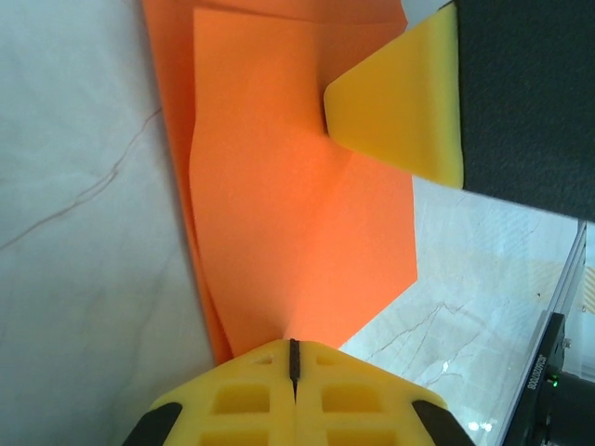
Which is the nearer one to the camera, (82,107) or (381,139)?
(82,107)

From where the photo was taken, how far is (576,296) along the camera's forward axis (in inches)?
19.68

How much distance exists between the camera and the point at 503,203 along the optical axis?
0.226 m

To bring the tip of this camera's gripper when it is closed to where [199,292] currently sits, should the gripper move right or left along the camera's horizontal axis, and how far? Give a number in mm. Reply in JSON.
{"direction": "left", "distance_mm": 20}

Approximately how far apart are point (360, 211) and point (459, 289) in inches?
3.99

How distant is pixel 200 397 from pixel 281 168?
0.053m

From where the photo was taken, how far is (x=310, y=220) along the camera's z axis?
0.099 metres

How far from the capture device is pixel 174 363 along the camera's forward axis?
74 mm

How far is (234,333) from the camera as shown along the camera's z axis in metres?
0.083

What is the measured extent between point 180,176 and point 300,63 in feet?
0.144

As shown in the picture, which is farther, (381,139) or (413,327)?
(413,327)

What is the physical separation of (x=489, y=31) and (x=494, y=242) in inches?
7.50

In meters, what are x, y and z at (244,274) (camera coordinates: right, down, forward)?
(-0.011, 0.012, 0.084)

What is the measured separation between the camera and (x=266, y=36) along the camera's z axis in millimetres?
83

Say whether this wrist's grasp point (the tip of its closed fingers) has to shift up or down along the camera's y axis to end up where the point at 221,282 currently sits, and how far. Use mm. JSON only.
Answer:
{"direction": "up", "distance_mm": 23}

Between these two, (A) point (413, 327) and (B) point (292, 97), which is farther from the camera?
(A) point (413, 327)

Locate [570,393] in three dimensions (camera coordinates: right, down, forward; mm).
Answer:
(238, 145, 309)

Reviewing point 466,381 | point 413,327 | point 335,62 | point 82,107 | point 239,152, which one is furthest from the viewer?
point 466,381

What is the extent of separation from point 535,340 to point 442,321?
0.237 metres

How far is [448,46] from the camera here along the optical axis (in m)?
0.062

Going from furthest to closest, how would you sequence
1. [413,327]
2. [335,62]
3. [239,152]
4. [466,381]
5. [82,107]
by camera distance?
[466,381], [413,327], [335,62], [239,152], [82,107]

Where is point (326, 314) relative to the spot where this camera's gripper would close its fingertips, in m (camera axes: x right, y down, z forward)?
(0.009, -0.009, 0.015)

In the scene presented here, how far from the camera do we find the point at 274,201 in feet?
0.292

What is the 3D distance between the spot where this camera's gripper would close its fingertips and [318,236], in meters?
0.034

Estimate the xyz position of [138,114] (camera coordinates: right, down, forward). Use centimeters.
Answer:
(-2.7, -1.9, 6.4)

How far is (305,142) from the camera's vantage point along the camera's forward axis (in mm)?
95
